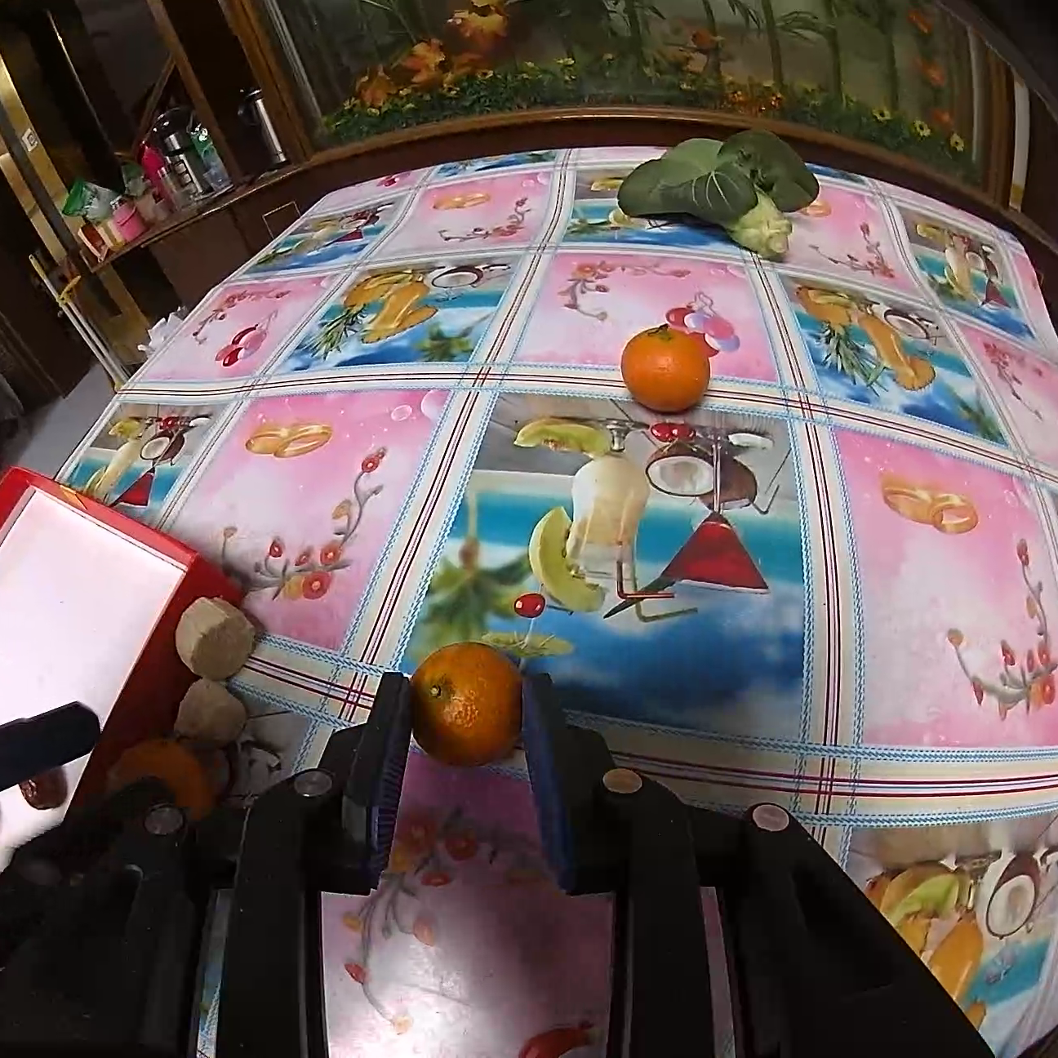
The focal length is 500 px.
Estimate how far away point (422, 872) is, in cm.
11.8
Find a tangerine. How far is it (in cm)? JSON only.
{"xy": [468, 713], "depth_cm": 11.5}
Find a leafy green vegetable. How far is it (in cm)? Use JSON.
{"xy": [719, 189], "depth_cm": 22.6}
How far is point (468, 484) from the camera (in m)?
0.188
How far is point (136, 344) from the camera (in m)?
1.608
